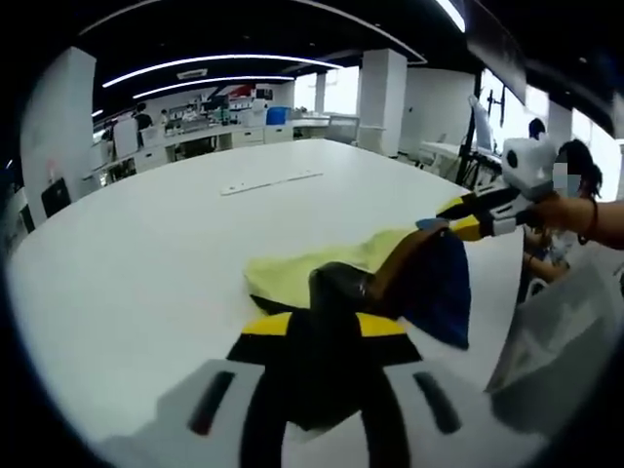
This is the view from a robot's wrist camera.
How far off is the white worktop at (146, 253) from whoever took this picture? (Unit: centimeters)
Answer: 25.6
How much greater is the camera distance to pixel (229, 190) than to pixel (151, 280)? (Unit: centimeters)
Answer: 26.0
distance from pixel (229, 190) to pixel (311, 246)? (Unit: centimeters)
Answer: 29.9
